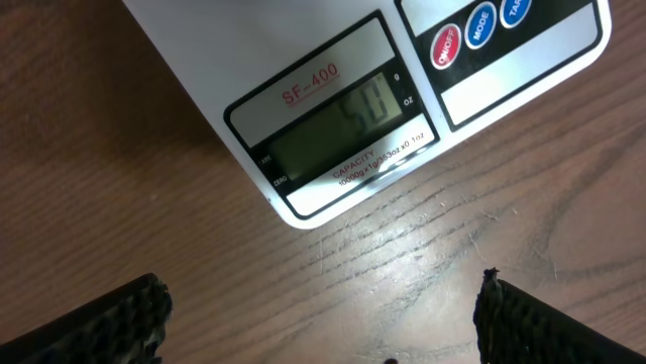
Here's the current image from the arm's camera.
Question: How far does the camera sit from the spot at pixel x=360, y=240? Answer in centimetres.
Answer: approx. 16.3 cm

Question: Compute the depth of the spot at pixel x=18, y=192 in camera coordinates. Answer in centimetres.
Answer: approx. 14.7 cm

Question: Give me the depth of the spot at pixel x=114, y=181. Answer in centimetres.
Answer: approx. 14.8 cm

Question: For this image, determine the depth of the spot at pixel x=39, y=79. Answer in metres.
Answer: approx. 0.135 m

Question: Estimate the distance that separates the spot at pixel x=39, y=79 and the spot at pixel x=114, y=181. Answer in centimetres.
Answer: approx. 5.0 cm

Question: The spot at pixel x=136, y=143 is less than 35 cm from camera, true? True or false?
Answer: true

